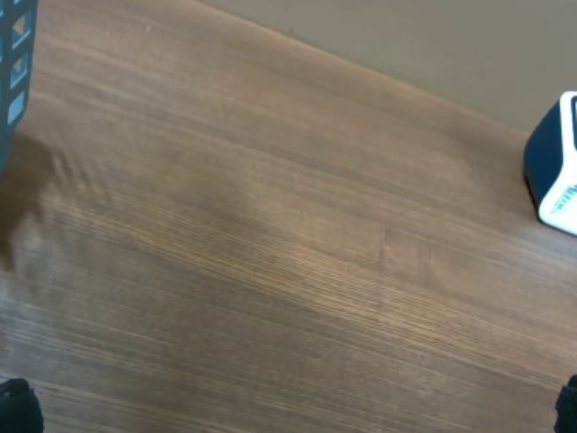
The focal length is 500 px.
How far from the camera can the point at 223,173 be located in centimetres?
37.0

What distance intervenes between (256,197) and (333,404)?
0.520 ft

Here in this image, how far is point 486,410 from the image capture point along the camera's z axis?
0.944ft

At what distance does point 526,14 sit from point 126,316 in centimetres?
50.8

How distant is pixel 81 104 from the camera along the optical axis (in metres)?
0.377

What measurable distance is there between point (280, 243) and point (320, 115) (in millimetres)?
186

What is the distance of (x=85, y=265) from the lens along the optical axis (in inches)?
10.88

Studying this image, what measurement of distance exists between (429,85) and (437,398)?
41.7 centimetres

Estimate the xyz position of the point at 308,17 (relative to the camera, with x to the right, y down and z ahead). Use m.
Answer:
(0.023, -0.225, 0.573)

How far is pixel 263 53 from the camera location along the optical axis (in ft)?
1.746

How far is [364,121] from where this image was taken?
1.622 feet

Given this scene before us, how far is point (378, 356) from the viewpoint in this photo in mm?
293

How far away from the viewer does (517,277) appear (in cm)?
39.0

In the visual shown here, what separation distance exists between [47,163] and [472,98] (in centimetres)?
47.7

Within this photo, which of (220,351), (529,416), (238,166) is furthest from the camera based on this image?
(238,166)

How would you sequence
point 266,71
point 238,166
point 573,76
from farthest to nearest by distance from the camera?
point 573,76 → point 266,71 → point 238,166

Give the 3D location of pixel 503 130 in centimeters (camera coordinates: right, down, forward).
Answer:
(25.3, -10.1, 58.4)

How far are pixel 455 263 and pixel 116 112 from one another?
281mm

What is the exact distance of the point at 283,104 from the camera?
1.543 feet

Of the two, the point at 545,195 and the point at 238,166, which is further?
the point at 545,195

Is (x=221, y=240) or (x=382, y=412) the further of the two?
(x=221, y=240)

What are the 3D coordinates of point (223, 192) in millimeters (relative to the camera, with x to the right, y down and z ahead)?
(-45, -17, 354)

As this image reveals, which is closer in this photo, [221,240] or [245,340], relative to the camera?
[245,340]
